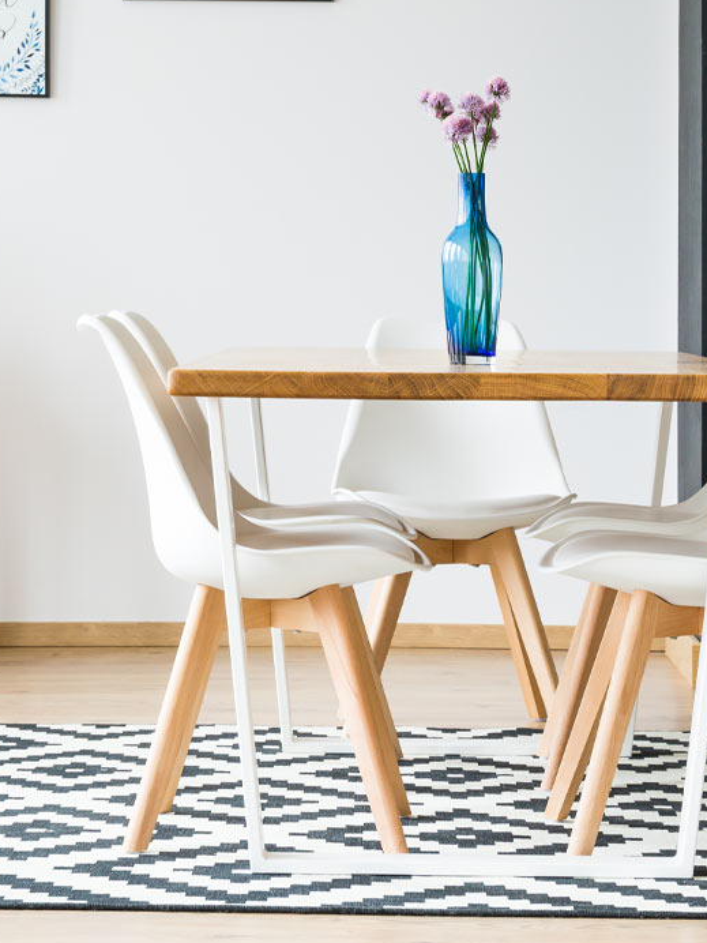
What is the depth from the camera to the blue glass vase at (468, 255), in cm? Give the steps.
Opposite edges: (471, 172), (471, 361)
Actual span parallel to the image plane ≈ 31.6 cm
Span in the image = 361 − 172 = 189 px
Focal length ≈ 1580 px
Distance = focal length × actual span / span in the image = 1580 × 31.6 / 189 = 264.2 cm
